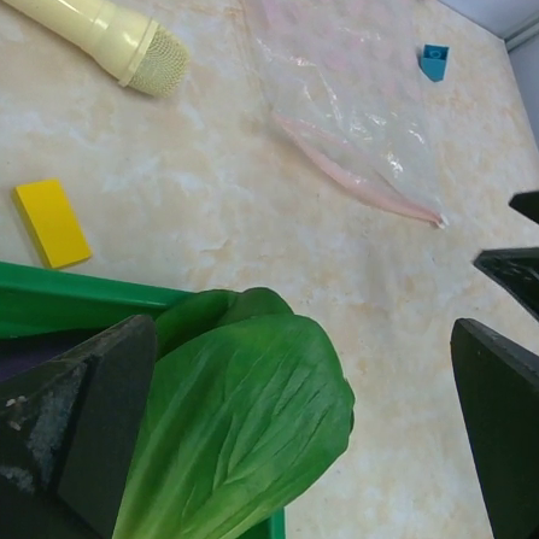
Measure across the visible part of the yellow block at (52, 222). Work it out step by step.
True span ≈ 2.6 cm
Edges: (30, 233), (74, 212)
Span in the image = √((74 - 30)² + (233 - 212)²) = 49 px
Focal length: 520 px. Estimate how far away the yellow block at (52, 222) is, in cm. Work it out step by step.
Depth = focal length · true span / span in the image = 520 · 2.6 / 49 = 27.6 cm
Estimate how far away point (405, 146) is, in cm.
57.9
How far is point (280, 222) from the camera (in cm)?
42.3
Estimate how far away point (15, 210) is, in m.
0.293
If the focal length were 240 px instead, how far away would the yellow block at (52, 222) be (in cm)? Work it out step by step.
Depth = focal length · true span / span in the image = 240 · 2.6 / 49 = 12.7 cm
